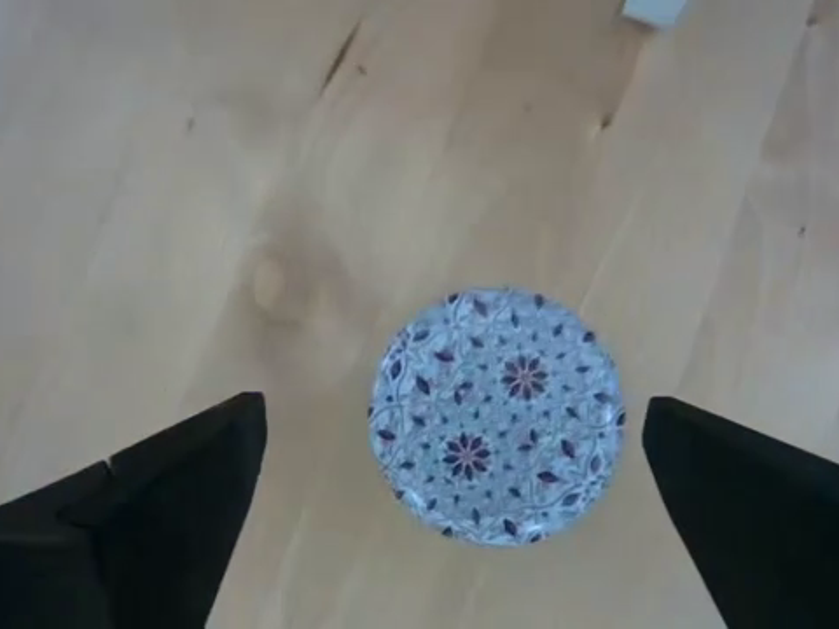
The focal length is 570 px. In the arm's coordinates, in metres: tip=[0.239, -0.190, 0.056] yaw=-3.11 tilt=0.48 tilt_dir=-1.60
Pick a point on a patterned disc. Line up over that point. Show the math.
Patterned disc: pixel (497, 416)
Where the gripper would land: (439, 414)
Error right in the picture ≈ 0.014 m
Error up in the picture ≈ -0.001 m
Picture right, in the arm's axes = (cos(yaw), sin(yaw)) = (cos(-3.11), sin(-3.11)) = (-1.000, -0.032)
Picture up, in the arm's axes = (-sin(yaw), cos(yaw)) = (0.032, -1.000)
Move = error right × picture right + error up × picture up = 0.014 × (-1.000, -0.032) + (-0.001) × (0.032, -1.000) = (-0.014, 0.001) m
Goal = tip + move = (0.239, -0.190) + (-0.014, 0.001) = (0.225, -0.189) m
Length of the move = √((-0.014)² + 0.001²) = 0.014 m
Already lined up (within 0.02 m)? 0.014 < 0.02, so yes
